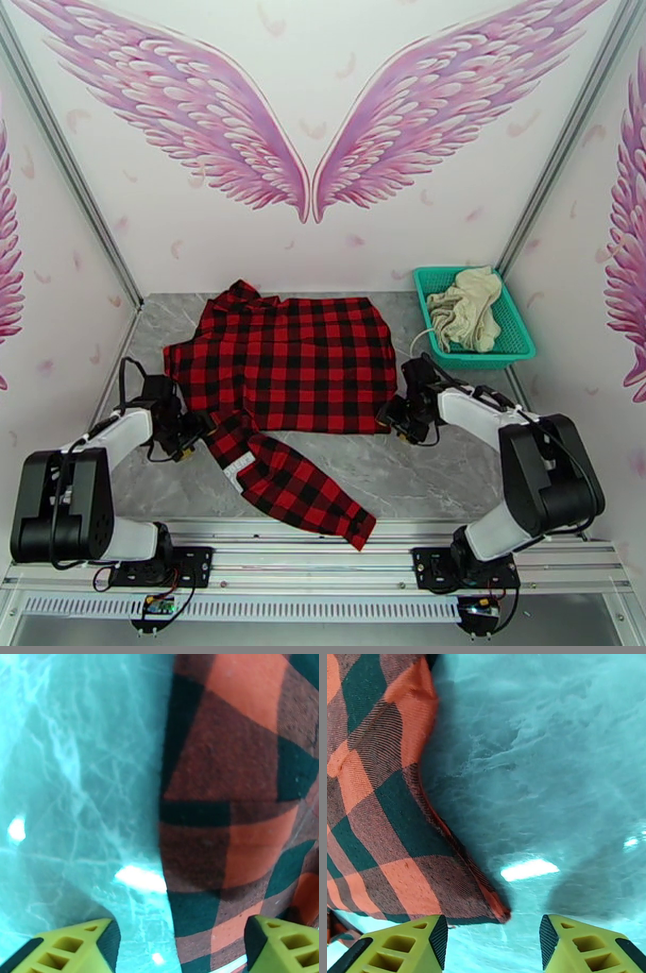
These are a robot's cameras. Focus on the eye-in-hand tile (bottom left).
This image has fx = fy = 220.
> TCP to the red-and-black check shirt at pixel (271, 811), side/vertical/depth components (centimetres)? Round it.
The red-and-black check shirt at pixel (271, 811) is 4 cm to the right, 5 cm up and 2 cm forward.
